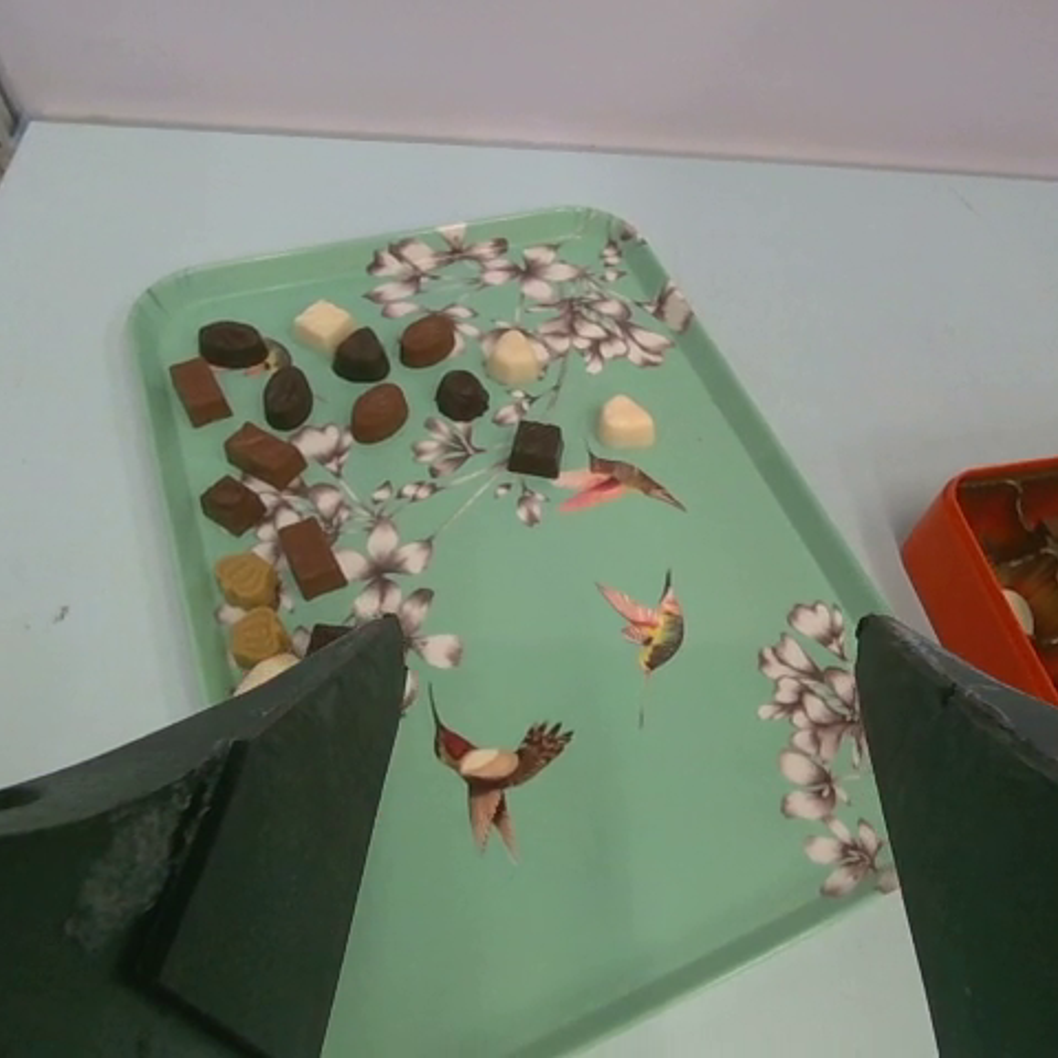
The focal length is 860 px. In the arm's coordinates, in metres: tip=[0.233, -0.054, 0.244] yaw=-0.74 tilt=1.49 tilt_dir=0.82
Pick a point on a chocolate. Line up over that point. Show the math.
Chocolate: pixel (380, 411)
Where the gripper would land: (557, 916)
Error right in the picture: about -0.106 m
Error up in the picture: about 0.242 m
Picture right, in the arm's axes = (cos(yaw), sin(yaw)) = (cos(-0.74), sin(-0.74)) = (0.738, -0.674)
Picture up, in the arm's axes = (-sin(yaw), cos(yaw)) = (0.674, 0.738)
Move = error right * picture right + error up * picture up = -0.106 * (0.738, -0.674) + 0.242 * (0.674, 0.738) = (0.085, 0.250) m
Target = tip + move = (0.233, -0.054) + (0.085, 0.250) = (0.318, 0.196) m
Length of the move = sqrt(0.085^2 + 0.250^2) = 0.264 m
Lined up already (within 0.02 m)? 0.264 >= 0.02, so no
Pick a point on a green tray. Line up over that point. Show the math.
Green tray: pixel (697, 552)
Where the gripper would land: (557, 916)
Error right in the picture: about 0.063 m
Error up in the picture: about 0.177 m
Picture right, in the arm's axes = (cos(yaw), sin(yaw)) = (cos(-0.74), sin(-0.74)) = (0.738, -0.674)
Picture up, in the arm's axes = (-sin(yaw), cos(yaw)) = (0.674, 0.738)
Move = error right * picture right + error up * picture up = 0.063 * (0.738, -0.674) + 0.177 * (0.674, 0.738) = (0.166, 0.088) m
Target = tip + move = (0.233, -0.054) + (0.166, 0.088) = (0.399, 0.034) m
Length of the move = sqrt(0.166^2 + 0.088^2) = 0.188 m
Lined up already (within 0.02 m)? 0.188 >= 0.02, so no
